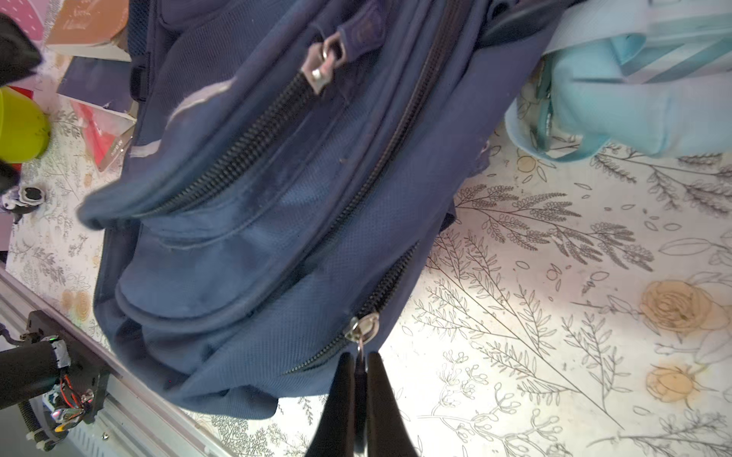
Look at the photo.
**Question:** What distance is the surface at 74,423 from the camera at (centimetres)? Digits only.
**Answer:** 31.6

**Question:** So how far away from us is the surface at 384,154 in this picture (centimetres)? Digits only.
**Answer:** 8.5

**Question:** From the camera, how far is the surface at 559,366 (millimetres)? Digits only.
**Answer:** 157

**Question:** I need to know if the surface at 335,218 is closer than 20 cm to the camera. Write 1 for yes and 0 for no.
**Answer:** 1

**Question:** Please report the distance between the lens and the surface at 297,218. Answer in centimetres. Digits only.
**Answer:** 8.0

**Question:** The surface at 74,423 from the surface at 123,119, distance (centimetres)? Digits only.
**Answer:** 35.8

